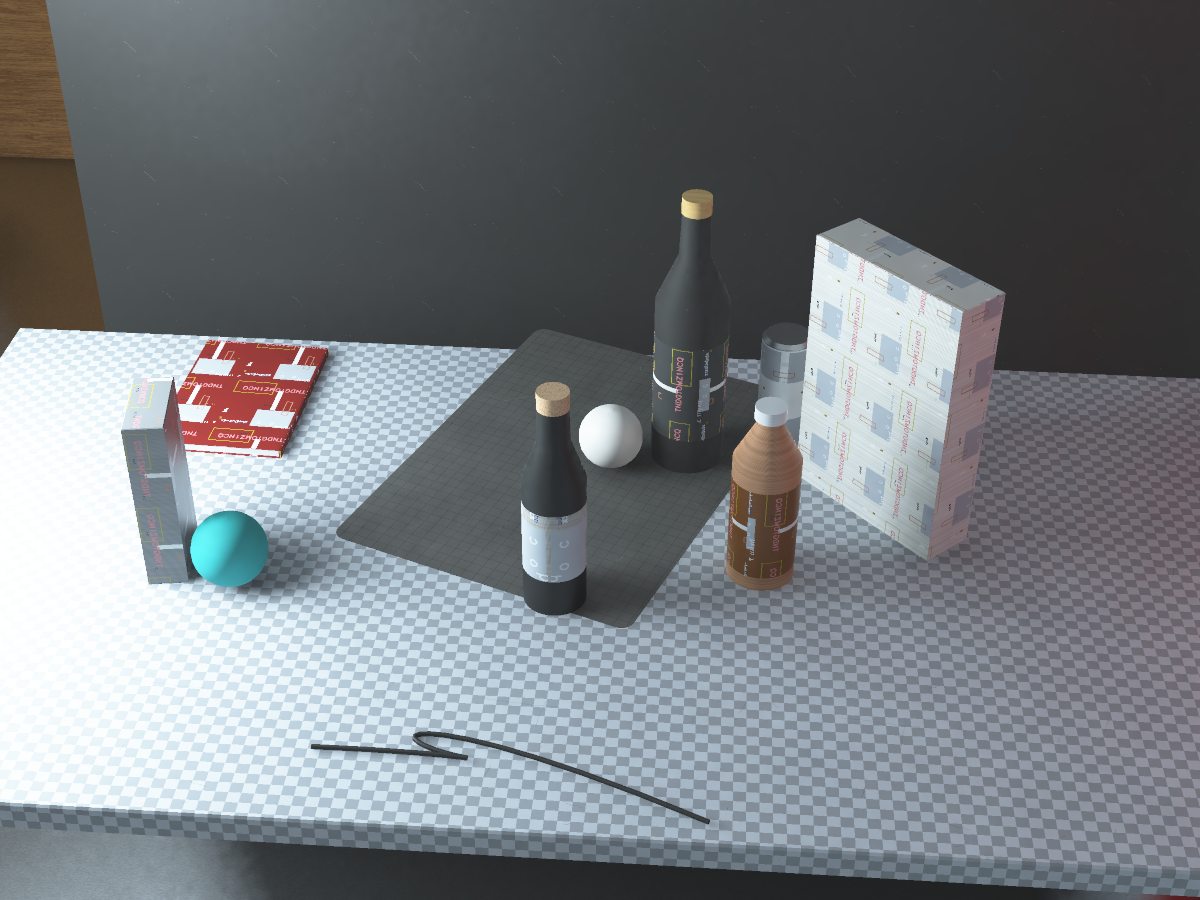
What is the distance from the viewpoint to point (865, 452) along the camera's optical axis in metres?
1.725

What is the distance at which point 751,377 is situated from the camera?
6.499 ft

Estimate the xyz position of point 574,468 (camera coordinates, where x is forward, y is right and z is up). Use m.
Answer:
(1.563, -0.023, -0.016)

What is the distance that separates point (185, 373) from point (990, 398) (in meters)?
0.903

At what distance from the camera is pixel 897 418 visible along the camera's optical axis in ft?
5.475

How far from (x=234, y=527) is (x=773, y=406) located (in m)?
0.512

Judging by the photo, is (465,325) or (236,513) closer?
(236,513)

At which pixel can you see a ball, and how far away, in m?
[610,436], 1.790 m

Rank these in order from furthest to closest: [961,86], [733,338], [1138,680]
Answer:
[733,338] → [961,86] → [1138,680]

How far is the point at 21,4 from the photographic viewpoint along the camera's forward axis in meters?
3.773

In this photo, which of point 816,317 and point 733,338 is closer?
point 816,317

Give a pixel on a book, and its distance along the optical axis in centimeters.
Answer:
(247, 396), 192.3 centimeters

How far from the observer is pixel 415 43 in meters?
2.119

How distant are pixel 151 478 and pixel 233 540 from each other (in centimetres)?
9.4

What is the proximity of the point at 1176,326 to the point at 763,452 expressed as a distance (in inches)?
35.99

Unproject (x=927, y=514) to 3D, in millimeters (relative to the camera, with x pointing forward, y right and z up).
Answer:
(1684, 315, -62)

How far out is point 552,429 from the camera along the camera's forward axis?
1.537 metres

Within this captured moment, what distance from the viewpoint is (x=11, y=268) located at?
356.9cm

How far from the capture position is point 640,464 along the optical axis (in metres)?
1.840
